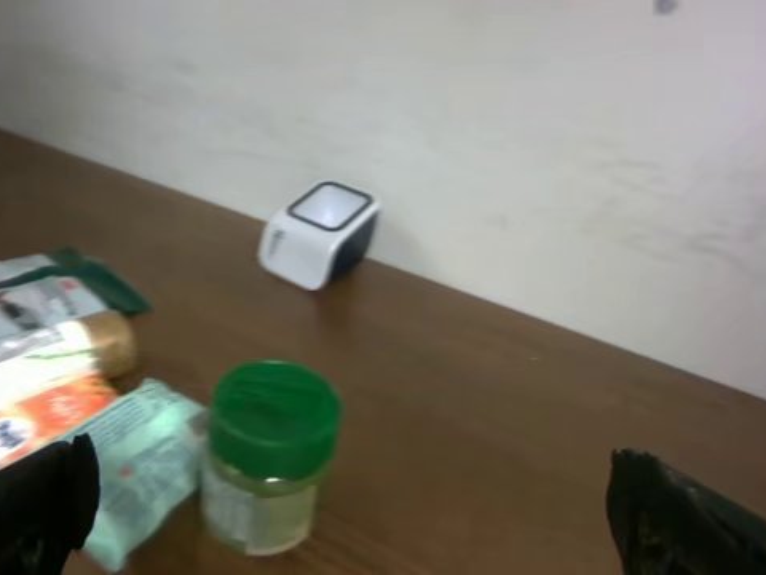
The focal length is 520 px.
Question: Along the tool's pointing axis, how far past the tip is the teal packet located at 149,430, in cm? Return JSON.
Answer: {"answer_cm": 15.8}

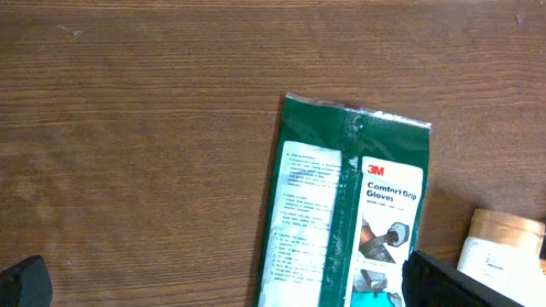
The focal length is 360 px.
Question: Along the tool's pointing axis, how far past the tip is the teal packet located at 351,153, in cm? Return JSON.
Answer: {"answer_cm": 21.2}

